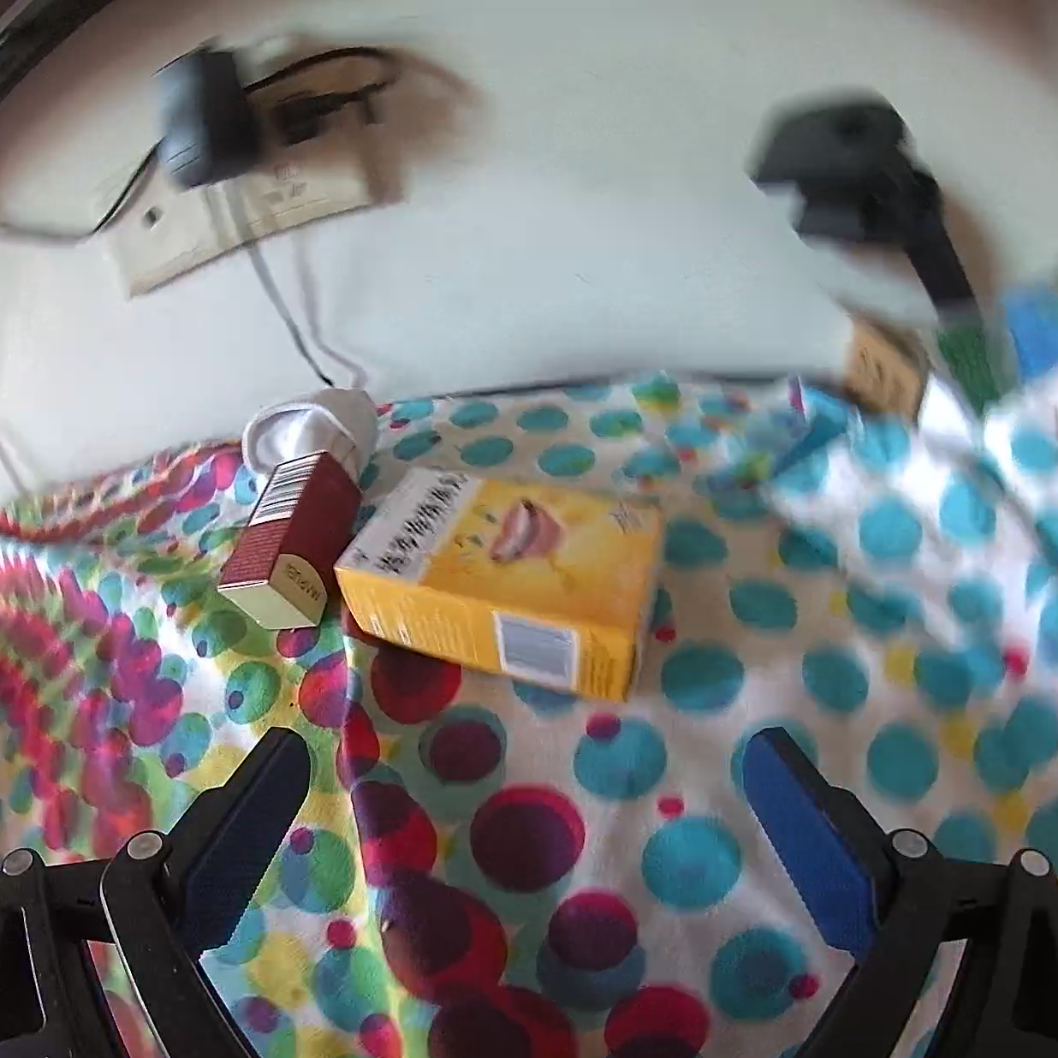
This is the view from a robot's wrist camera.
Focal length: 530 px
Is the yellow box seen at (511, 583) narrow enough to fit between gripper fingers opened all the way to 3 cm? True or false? false
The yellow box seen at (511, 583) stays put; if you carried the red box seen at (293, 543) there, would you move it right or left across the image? right
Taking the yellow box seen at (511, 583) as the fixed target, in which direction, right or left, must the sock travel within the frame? right
